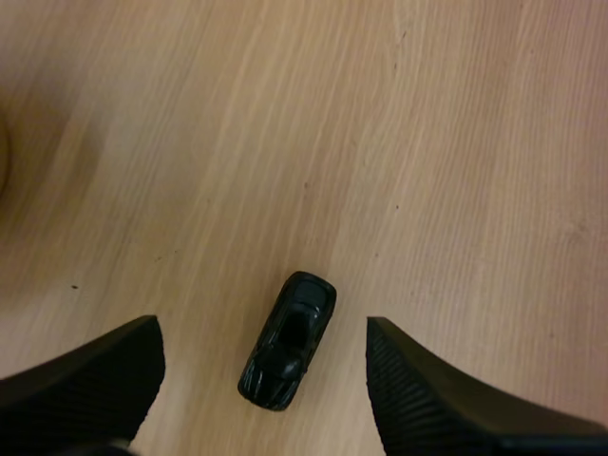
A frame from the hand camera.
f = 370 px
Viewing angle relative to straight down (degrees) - 11°
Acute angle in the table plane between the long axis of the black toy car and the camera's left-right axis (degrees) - 64°
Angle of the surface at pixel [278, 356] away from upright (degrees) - 80°
